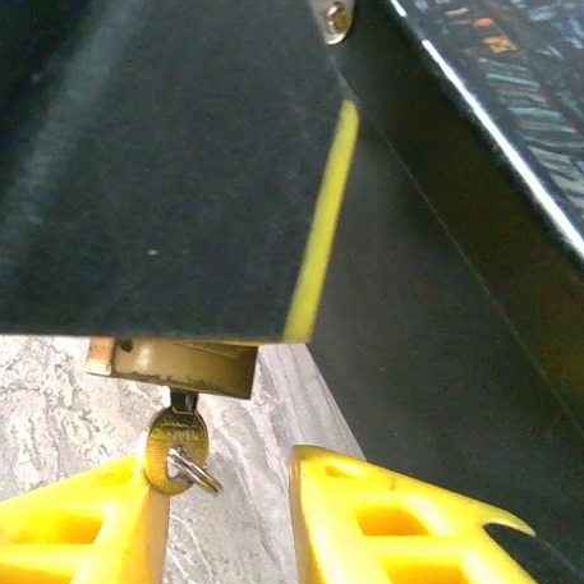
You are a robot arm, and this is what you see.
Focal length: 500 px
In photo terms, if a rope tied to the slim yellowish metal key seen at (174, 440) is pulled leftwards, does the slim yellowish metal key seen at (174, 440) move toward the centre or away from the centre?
away from the centre
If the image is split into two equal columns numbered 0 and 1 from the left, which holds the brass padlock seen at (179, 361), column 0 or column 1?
column 0
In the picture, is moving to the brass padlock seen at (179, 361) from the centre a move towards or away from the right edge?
away from
